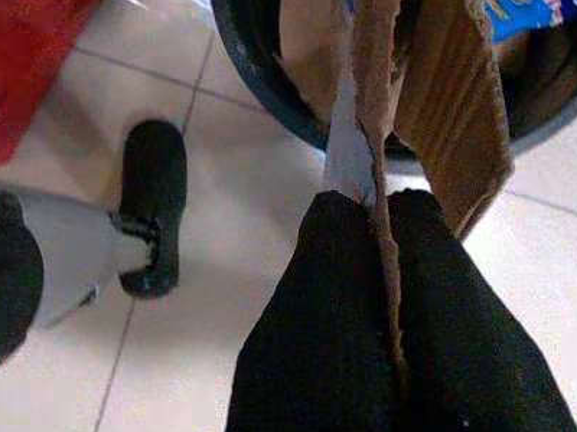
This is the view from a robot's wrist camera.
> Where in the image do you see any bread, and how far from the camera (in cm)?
I'd need a view that shows the bread, and this one doesn't.
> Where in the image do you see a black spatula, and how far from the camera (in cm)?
There isn't a black spatula in this view.
> At which pixel can you see a torn cardboard scrap, and how far away, in cm?
(432, 71), 11.5 cm
